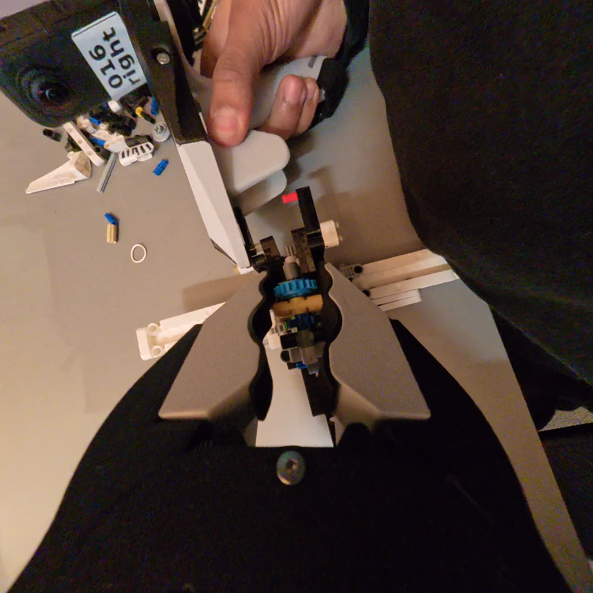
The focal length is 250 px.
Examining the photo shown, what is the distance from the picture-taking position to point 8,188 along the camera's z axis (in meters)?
0.278

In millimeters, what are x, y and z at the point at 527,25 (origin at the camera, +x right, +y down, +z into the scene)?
(56, -66, 61)

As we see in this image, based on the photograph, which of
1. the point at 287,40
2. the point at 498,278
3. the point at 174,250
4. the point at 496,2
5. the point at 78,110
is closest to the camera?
the point at 496,2

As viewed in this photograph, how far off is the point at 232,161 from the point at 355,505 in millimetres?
152

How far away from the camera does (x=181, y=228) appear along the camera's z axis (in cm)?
22.3

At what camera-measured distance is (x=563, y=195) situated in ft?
0.223

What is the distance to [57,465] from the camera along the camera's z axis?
0.768 feet

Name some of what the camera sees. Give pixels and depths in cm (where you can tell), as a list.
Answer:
- grey table [62,321]: 24.6 cm
- white ring [139,253]
- white wedge [59,179]: 25.0 cm
- red pin [289,198]: 14.8 cm
- blue gear [295,287]: 12.0 cm
- tan gear [298,305]: 12.2 cm

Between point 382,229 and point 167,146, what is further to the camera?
point 167,146

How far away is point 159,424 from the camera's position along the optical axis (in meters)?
0.061

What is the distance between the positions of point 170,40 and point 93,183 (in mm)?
198

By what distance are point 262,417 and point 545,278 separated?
0.545 feet

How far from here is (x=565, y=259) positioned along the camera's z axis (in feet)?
0.245

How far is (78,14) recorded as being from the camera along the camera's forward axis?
136 mm

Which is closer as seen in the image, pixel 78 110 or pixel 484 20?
pixel 484 20

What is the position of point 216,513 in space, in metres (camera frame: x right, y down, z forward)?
(-0.014, 0.038, 0.044)

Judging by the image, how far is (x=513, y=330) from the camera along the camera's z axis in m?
0.162

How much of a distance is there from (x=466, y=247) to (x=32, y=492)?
16.20 inches
